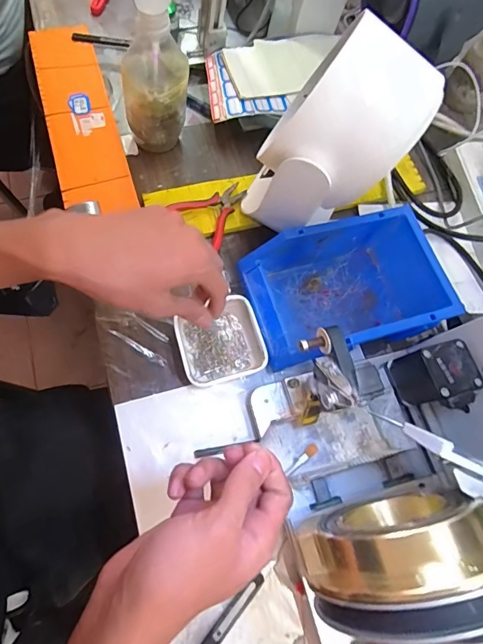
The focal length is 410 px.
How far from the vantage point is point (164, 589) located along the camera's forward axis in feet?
0.71

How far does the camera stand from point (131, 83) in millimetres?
423

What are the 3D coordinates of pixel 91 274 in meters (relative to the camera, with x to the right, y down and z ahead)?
(-0.099, -0.032, 0.258)

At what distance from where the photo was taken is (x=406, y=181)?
53.7 centimetres

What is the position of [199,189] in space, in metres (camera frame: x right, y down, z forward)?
(-0.052, -0.164, 0.484)

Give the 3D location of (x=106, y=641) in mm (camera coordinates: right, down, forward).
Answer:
(-70, 160, 217)

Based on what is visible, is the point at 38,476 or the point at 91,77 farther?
the point at 91,77

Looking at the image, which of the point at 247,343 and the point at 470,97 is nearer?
the point at 247,343

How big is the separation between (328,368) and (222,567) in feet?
0.48

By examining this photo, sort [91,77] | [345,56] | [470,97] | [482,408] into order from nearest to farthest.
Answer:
[345,56] < [482,408] < [91,77] < [470,97]

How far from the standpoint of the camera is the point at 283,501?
285 mm

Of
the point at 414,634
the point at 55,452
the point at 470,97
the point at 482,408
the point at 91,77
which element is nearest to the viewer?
the point at 414,634

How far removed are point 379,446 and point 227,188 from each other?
0.32 meters

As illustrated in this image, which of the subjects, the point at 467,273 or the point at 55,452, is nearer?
the point at 55,452

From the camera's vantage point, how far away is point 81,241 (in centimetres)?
26.0

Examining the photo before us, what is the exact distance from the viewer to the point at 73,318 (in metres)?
1.06

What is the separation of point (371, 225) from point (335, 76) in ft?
0.54

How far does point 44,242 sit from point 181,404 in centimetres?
21.8

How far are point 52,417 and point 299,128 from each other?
1.358 feet

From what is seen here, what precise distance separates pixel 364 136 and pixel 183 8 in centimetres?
43.7

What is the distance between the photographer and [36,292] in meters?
0.32

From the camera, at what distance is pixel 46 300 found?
326 millimetres

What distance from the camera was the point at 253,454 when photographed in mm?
282
